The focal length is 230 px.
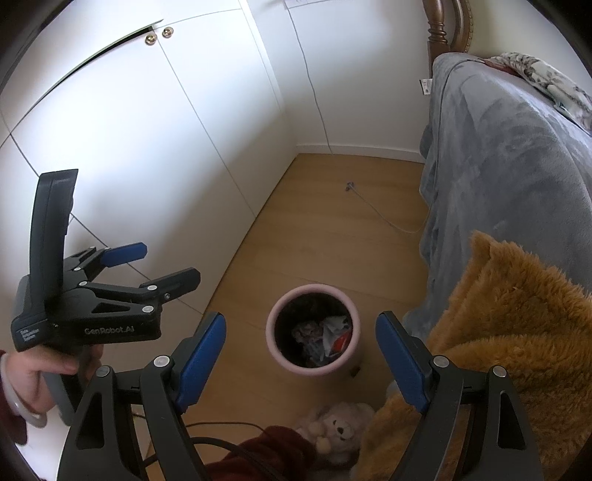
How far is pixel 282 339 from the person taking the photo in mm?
447

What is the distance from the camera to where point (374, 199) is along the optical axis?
804 millimetres

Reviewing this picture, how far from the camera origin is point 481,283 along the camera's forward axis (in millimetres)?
111

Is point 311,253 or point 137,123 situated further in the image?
point 311,253

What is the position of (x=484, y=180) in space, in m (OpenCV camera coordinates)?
(0.188, -0.075, 0.163)

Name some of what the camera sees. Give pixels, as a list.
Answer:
- mustard fleece throw (518,333)

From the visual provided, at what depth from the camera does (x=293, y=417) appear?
483mm

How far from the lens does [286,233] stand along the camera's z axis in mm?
822

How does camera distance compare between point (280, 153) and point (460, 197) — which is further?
point (280, 153)

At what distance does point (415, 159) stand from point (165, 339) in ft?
3.909

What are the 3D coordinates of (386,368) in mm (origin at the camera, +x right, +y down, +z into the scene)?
(221, 286, 496)

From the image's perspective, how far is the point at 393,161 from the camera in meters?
0.899

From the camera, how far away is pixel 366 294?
0.621m

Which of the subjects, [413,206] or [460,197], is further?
[413,206]

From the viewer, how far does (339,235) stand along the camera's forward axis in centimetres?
75.7

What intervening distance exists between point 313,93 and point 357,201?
1.663ft

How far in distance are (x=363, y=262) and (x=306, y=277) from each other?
0.180m
